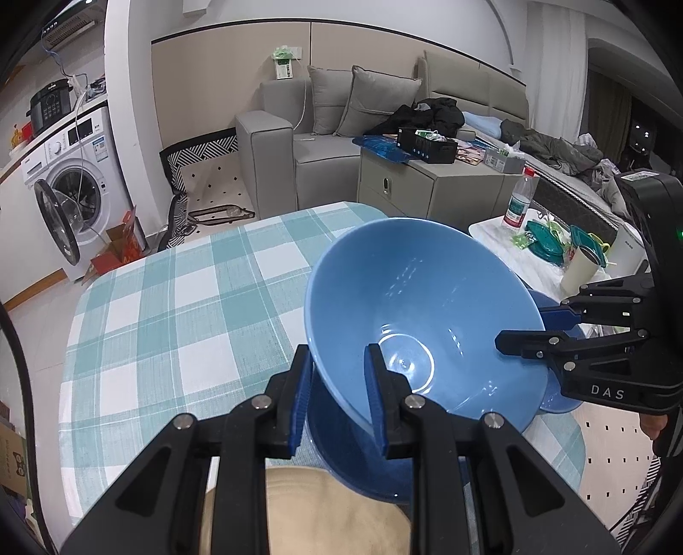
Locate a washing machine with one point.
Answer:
[73,179]

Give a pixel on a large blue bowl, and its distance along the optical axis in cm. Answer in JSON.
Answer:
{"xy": [418, 316], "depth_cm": 20.8}

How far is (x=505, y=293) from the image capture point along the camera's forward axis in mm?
176

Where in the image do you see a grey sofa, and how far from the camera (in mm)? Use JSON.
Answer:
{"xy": [325, 145], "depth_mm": 1210}

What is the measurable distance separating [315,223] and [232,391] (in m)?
0.353

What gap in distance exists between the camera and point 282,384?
3.61 inches

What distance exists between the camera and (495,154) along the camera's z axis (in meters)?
0.732

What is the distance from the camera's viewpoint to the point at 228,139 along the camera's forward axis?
1.421 metres

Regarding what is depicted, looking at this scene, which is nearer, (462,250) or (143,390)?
(462,250)

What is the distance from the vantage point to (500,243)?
2.128 ft

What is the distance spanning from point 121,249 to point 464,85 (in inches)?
106.23

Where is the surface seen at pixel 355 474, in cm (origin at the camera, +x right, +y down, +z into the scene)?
(1.1, 13.1, 14.6)

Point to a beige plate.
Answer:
(342,512)

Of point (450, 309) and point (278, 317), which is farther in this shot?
point (278, 317)

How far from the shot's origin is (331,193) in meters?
1.203

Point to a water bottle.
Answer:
[519,201]

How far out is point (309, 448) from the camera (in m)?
0.226

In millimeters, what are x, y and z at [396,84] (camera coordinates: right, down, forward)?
(317, -1120, 1133)

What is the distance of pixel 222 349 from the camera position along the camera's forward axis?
30.2 cm

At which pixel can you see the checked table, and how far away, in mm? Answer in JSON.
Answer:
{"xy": [179, 325], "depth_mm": 323}

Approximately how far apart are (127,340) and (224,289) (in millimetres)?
183

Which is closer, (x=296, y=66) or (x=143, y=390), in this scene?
(x=143, y=390)

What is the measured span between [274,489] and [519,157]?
3.649 ft
